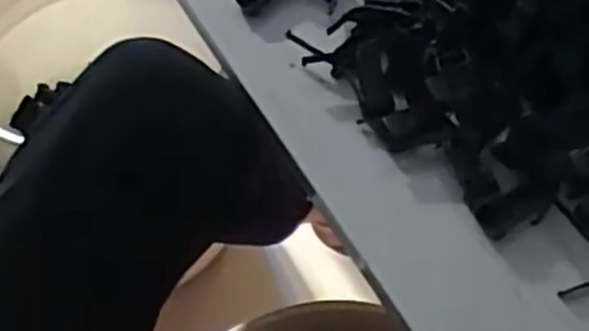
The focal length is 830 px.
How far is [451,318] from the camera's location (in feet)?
1.510

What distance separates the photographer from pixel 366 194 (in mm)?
511

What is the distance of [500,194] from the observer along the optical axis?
0.499m

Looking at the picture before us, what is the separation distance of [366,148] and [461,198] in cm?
6.8

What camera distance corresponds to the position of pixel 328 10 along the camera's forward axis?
587 millimetres

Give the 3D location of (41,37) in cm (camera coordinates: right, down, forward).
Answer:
(-30.8, -15.7, 100.8)

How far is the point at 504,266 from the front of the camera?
480 mm

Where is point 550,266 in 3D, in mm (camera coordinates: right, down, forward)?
(147, 57, 478)

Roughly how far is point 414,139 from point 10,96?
675mm

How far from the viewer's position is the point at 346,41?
56.1 cm

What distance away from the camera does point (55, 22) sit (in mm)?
1004

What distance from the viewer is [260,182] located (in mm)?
636

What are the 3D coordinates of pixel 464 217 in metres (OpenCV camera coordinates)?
(0.101, 0.030, 0.496)

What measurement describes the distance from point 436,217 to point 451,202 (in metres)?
0.014

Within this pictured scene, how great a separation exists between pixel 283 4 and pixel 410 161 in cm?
16.0

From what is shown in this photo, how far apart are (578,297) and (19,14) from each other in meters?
0.757

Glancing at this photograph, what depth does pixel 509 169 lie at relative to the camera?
1.649 feet
